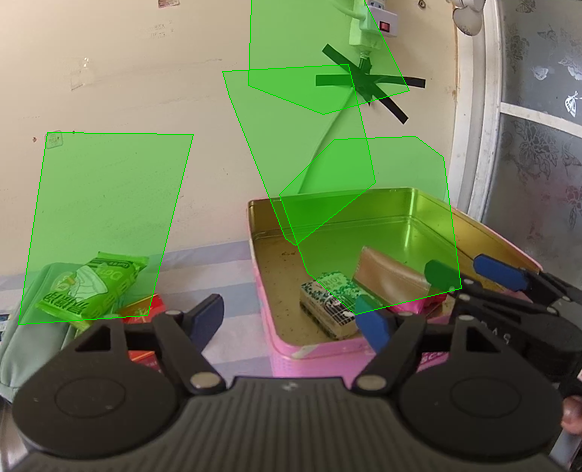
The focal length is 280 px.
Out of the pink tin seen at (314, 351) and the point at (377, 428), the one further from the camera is the pink tin seen at (314, 351).
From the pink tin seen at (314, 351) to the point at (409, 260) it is 0.28 m.
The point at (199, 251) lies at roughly 0.43 m from the camera.
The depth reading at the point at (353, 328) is 0.25 m.
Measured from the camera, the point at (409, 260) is 0.39 m away.
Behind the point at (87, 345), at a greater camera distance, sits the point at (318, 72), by 0.32 m.
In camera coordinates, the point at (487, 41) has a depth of 0.38 m.
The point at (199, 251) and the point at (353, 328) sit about 0.28 m from each other.
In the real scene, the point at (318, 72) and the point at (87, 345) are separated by 0.45 m, point to point.
